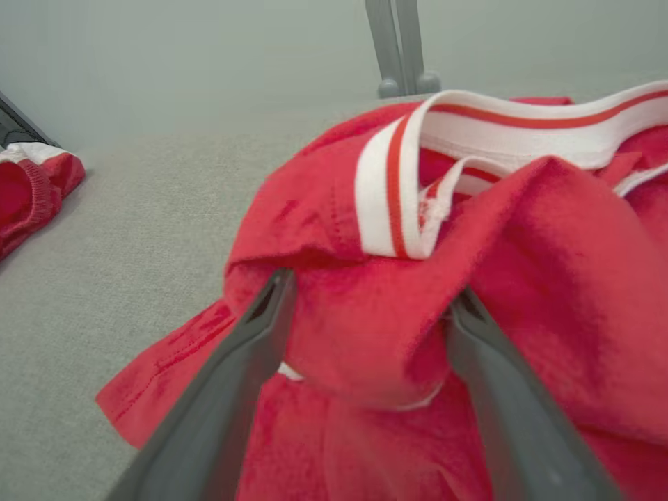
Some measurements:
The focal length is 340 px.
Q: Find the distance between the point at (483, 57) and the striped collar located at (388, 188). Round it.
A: around 58 centimeters
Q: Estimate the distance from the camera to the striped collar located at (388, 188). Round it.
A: around 9 centimeters
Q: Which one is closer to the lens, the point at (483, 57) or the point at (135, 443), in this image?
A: the point at (135, 443)
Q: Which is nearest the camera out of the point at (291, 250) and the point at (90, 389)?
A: the point at (291, 250)
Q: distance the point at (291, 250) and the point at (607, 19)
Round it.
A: around 61 centimeters
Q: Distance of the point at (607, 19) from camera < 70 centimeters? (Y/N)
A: Y
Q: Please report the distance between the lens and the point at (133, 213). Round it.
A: around 33 centimeters
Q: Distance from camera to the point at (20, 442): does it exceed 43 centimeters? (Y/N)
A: N
